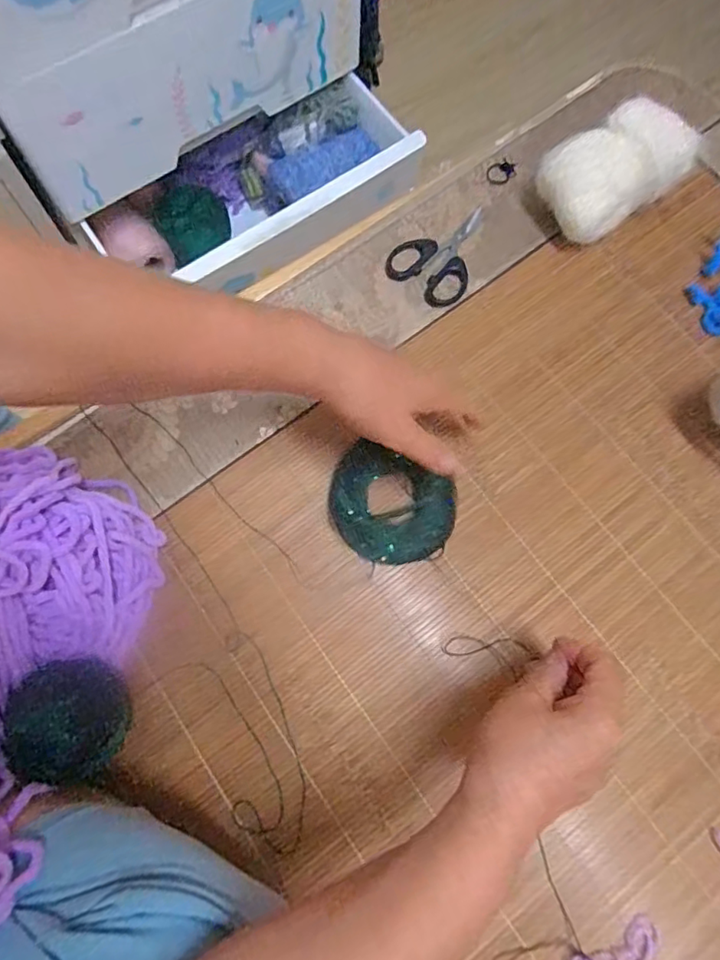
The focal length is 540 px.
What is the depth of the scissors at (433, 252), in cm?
51.2
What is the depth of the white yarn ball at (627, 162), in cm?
48.2
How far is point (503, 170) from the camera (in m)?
0.528
